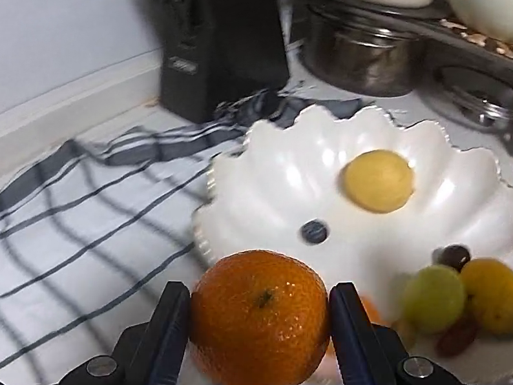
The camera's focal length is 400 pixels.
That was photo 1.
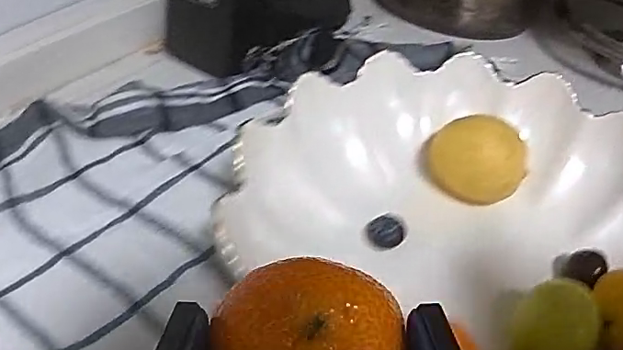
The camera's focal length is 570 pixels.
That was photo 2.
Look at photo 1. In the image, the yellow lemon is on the right.
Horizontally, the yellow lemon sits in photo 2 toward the right.
